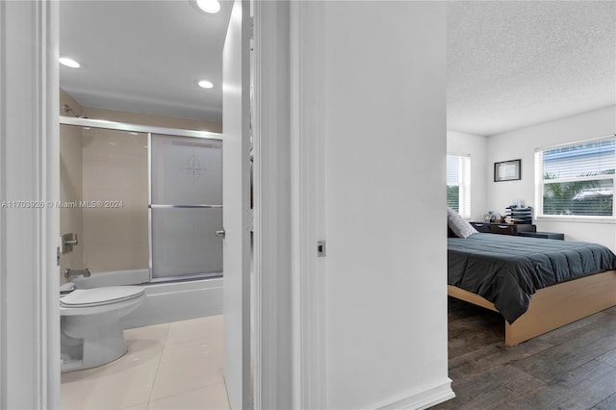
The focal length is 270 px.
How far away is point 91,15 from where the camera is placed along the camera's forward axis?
1718 millimetres

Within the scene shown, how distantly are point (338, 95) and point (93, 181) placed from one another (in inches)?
124

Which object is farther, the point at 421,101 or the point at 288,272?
the point at 421,101

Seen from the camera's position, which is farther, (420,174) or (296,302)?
(420,174)

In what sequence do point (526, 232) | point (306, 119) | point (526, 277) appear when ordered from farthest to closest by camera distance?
point (526, 232) → point (526, 277) → point (306, 119)

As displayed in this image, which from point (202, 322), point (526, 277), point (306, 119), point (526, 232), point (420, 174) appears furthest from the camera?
point (526, 232)

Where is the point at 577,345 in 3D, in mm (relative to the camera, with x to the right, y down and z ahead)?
(2012, 1051, 2021)

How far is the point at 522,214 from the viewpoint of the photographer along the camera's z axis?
4656mm

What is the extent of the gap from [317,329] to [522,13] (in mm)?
2600

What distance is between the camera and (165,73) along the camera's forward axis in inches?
96.3

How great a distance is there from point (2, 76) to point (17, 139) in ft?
0.59

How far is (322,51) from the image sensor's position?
1106 millimetres

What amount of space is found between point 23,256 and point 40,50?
0.62m

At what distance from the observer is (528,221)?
4.63m

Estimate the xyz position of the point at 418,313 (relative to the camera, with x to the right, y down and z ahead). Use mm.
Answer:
(567, 557, 1396)

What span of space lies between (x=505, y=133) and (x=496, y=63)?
3.04m

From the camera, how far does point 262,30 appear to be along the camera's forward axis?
110 cm

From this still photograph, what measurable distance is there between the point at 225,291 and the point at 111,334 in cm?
100

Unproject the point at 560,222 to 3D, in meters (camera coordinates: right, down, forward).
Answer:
(4.07, 0.29, 4.37)

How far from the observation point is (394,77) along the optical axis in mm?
1333

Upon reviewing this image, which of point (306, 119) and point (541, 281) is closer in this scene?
point (306, 119)

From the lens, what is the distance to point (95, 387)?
160 centimetres

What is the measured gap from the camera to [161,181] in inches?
128
